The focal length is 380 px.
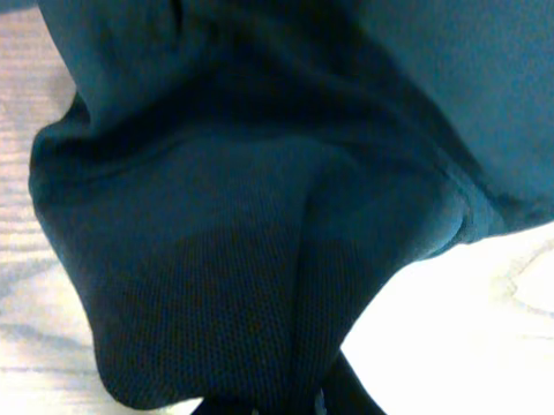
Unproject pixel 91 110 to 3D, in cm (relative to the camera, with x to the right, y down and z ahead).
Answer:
(-8.0, -4.2, 16.4)

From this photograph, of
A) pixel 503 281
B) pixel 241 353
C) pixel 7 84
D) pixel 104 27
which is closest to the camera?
pixel 241 353

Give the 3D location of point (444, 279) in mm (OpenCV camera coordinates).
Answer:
(93, 40, 204)

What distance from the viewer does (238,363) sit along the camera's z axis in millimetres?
81

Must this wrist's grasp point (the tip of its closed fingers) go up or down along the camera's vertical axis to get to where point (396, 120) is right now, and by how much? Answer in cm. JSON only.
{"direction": "up", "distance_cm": 7.3}

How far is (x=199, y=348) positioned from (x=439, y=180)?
13.0 centimetres

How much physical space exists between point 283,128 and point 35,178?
0.370 ft

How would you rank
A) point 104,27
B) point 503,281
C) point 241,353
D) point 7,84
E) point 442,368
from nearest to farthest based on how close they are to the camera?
point 241,353 < point 104,27 < point 7,84 < point 503,281 < point 442,368

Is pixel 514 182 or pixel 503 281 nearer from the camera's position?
pixel 514 182

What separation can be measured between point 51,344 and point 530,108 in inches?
11.22

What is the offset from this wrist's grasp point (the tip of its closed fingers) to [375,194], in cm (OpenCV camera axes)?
(3.8, -3.9, 5.5)

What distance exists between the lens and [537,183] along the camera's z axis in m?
0.181

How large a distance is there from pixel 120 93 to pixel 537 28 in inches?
7.10

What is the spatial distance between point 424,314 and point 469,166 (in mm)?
89

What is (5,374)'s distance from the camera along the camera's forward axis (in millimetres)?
231

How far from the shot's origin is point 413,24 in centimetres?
15.4

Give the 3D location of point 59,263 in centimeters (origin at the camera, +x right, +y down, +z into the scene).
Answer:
(-11.8, 3.0, 20.5)

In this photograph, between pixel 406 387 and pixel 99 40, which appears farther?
pixel 406 387

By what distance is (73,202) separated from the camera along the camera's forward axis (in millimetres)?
162

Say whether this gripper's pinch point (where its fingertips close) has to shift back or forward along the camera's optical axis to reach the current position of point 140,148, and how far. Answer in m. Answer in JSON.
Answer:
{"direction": "forward", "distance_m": 0.074}

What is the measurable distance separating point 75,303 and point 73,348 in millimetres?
32

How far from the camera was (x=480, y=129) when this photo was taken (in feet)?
0.559

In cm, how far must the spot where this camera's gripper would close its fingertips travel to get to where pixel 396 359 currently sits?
15.6

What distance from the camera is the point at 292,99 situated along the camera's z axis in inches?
6.49

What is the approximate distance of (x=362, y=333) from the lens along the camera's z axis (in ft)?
0.713

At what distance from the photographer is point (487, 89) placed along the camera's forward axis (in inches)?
6.46

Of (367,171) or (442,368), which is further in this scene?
(442,368)
